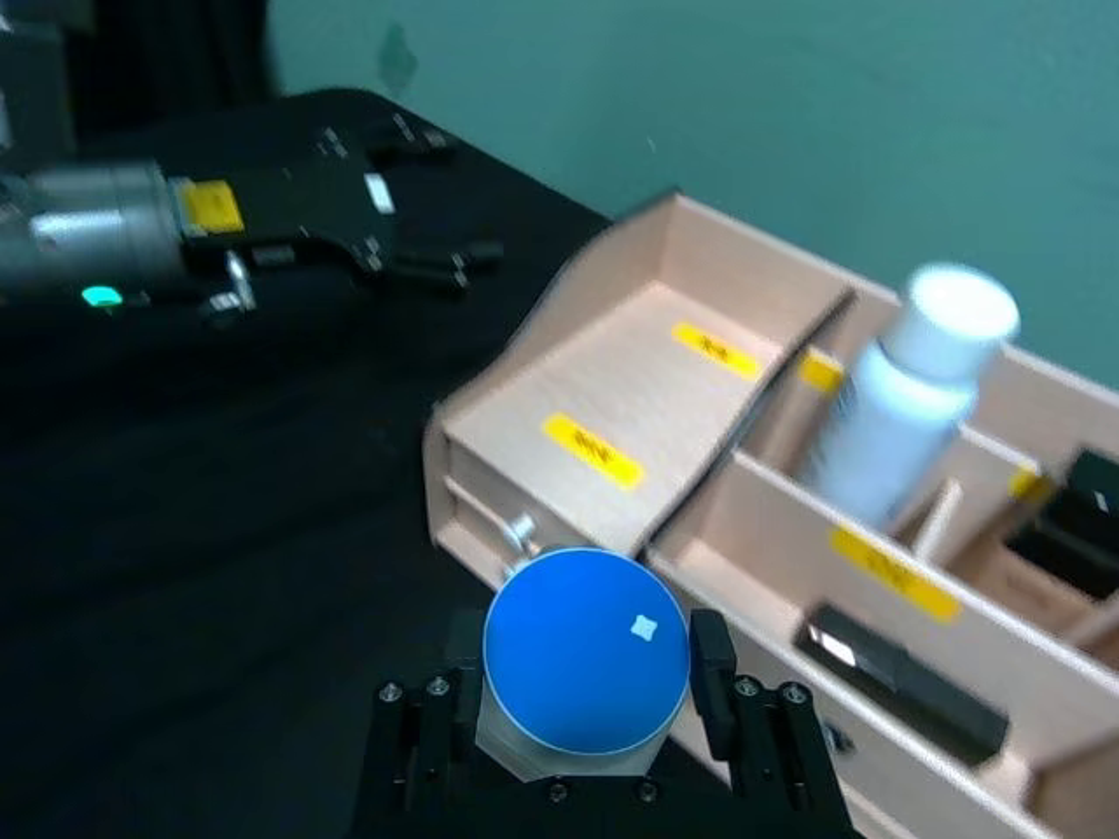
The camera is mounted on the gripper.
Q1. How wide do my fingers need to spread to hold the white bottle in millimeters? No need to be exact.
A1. 40

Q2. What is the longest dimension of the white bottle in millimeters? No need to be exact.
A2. 100

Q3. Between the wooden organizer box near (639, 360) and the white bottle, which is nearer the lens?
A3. white bottle

